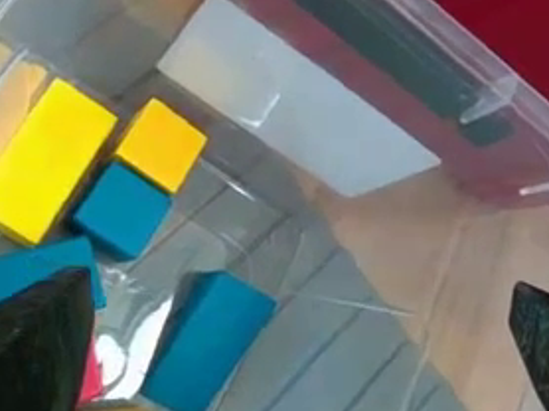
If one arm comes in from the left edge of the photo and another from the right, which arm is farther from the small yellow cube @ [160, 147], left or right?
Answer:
Right.
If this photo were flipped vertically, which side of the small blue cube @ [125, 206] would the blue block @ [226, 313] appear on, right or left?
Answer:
Right.
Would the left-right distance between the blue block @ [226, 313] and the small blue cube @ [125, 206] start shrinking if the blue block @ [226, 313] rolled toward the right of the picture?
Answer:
No.
